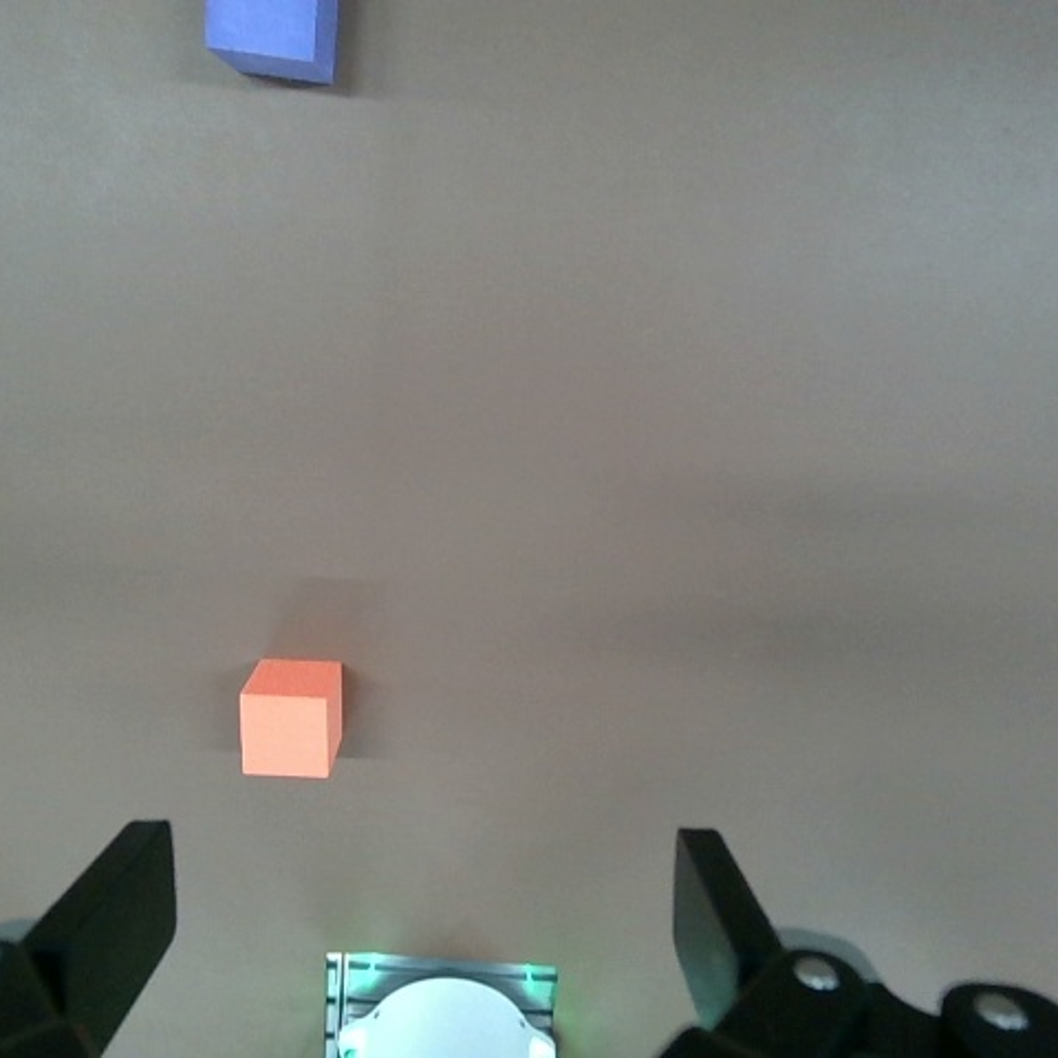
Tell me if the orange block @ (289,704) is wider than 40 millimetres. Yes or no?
yes
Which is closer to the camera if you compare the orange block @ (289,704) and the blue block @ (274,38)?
blue block
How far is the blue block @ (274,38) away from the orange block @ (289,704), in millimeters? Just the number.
407
